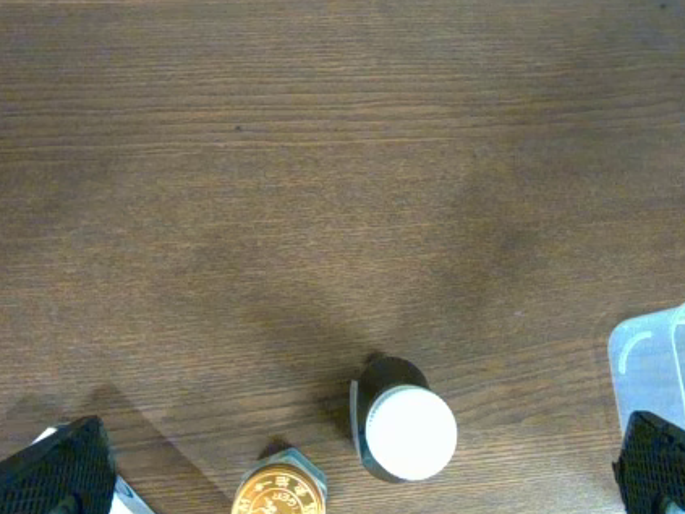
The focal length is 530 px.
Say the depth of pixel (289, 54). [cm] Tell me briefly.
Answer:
Looking through the camera, pixel (289, 54) is about 33 centimetres away.
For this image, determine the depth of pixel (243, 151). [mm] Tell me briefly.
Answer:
From the viewpoint of this photo, pixel (243, 151) is 315 millimetres away.
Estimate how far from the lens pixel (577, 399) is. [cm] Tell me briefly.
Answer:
The estimated depth of pixel (577, 399) from the camera is 29 centimetres.
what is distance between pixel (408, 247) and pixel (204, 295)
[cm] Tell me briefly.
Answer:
The Euclidean distance from pixel (408, 247) to pixel (204, 295) measures 12 centimetres.
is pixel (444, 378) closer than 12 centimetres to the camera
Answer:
No
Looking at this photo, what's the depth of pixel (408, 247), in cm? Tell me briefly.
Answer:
In camera coordinates, pixel (408, 247) has a depth of 30 centimetres.
